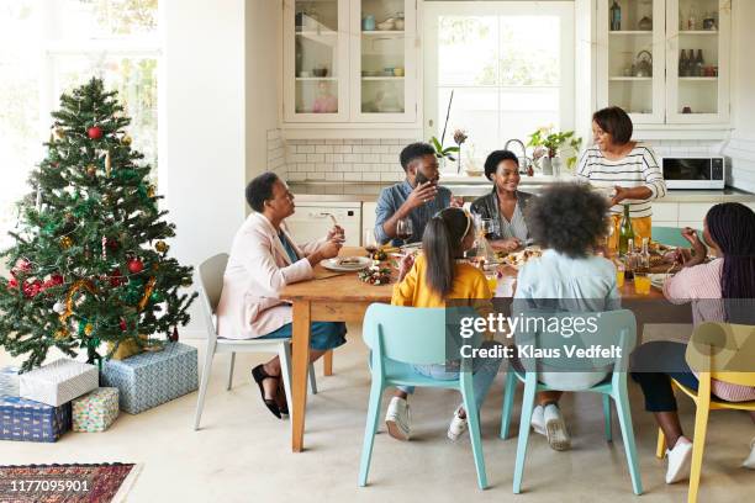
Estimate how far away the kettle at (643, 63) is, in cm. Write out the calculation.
Endpoints: (643, 49), (643, 77)
Real span ≈ 19.6 cm
Span in the image = 77 − 49 = 28 px
Focal length ≈ 930 px
Distance = focal length × real span ÷ span in the image = 930 × 19.6 ÷ 28 = 651.0 cm
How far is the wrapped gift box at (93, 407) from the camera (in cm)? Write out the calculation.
Endpoints: (71, 409), (119, 409)
Real span ≈ 21.8 cm
Span in the image = 119 − 71 = 48 px
Distance = focal length × real span ÷ span in the image = 930 × 21.8 ÷ 48 = 422.4 cm
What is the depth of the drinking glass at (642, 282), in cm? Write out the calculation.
Endpoints: (642, 273), (642, 294)
Real span ≈ 8.6 cm
Span in the image = 294 − 273 = 21 px
Distance = focal length × real span ÷ span in the image = 930 × 8.6 ÷ 21 = 380.9 cm
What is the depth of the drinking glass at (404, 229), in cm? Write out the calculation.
Endpoints: (405, 217), (406, 242)
Real span ≈ 10.9 cm
Span in the image = √((406 − 405)² + (242 − 217)²) = 25 px
Distance = focal length × real span ÷ span in the image = 930 × 10.9 ÷ 25 = 405.5 cm
